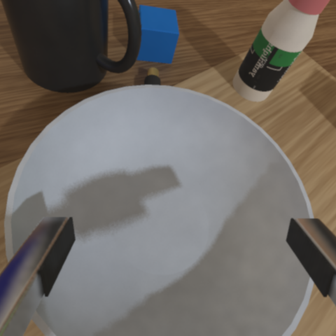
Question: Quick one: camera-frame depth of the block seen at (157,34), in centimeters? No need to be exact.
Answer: 26 centimetres.

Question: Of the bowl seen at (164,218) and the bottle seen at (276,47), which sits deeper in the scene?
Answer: The bottle.

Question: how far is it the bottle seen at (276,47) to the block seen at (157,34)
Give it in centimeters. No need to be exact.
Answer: 11 centimetres.

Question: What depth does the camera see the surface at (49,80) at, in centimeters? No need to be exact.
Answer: 23 centimetres.

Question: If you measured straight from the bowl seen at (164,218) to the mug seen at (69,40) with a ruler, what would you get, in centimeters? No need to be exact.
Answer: 15 centimetres.

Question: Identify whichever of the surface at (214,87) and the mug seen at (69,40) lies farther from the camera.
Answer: The surface at (214,87).

